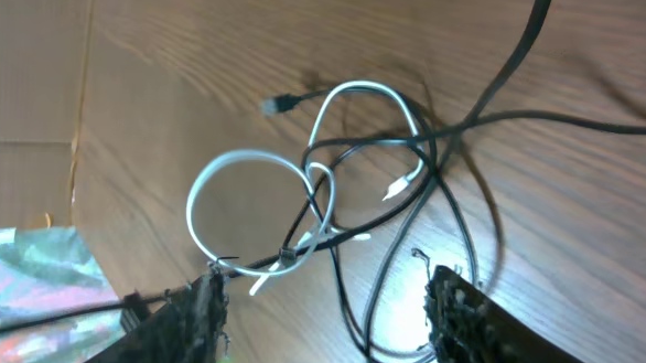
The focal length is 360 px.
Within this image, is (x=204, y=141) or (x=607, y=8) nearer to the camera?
(x=607, y=8)

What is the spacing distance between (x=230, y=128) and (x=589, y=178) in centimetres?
34.3

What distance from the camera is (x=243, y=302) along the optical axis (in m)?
0.43

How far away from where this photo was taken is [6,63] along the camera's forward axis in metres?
0.64

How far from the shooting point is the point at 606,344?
0.691ft

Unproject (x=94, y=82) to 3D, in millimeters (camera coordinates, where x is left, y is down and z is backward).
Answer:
(455, -198, -693)

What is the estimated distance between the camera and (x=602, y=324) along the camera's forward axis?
21.1 cm

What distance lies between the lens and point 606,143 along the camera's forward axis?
0.20 meters

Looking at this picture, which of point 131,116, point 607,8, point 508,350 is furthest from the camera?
point 131,116

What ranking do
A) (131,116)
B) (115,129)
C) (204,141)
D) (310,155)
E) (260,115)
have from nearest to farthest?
(310,155) → (260,115) → (204,141) → (131,116) → (115,129)

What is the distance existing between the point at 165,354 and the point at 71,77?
861 mm

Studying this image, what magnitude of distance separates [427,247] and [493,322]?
0.21 m

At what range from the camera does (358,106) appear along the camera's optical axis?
0.31 meters

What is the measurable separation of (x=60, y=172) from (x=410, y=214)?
842 mm

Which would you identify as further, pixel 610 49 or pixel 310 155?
pixel 310 155

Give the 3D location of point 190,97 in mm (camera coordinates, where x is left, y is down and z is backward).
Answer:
(179, -113, -474)

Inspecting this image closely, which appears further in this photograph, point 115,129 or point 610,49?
point 115,129

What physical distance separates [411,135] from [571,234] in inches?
4.78

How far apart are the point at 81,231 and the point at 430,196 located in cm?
82.3

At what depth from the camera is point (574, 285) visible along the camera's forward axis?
21.8 cm

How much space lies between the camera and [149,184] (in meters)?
0.56

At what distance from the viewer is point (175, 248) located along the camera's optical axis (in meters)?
0.52

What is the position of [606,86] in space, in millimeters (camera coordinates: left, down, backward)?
(-160, -53, -202)
